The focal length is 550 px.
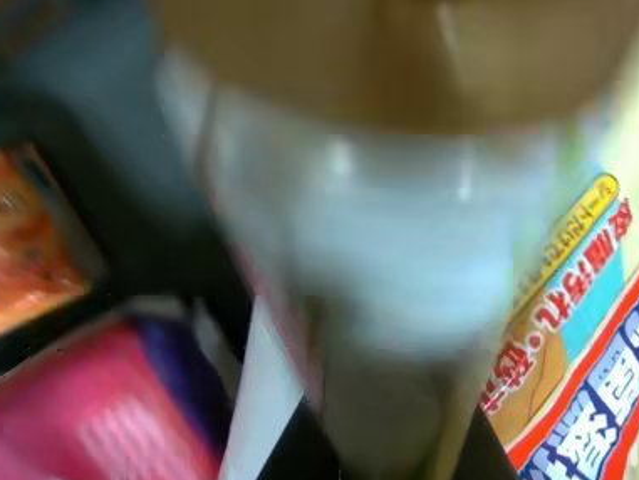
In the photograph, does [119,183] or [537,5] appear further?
[119,183]

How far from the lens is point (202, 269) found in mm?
212

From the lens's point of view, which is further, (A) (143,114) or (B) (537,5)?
(A) (143,114)

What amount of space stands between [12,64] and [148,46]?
43 mm

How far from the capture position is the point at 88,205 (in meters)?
0.21

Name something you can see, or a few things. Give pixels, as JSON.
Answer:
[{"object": "pink pack", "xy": [77, 440]}]

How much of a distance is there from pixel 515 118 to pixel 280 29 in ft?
0.27

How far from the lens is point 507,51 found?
6.84 inches

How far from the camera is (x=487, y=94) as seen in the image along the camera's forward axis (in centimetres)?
17.4

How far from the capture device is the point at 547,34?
0.17 meters

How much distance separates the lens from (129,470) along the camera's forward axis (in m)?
0.18

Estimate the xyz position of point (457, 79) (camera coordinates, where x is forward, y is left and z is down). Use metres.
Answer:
(0.174, -0.046, -0.053)

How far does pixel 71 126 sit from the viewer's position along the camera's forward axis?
200mm

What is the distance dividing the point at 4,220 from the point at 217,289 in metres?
0.07

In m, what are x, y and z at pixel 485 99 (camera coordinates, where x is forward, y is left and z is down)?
(0.173, -0.055, -0.046)

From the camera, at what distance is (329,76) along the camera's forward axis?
0.17m

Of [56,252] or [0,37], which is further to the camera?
[56,252]

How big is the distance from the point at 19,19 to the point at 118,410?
0.402ft
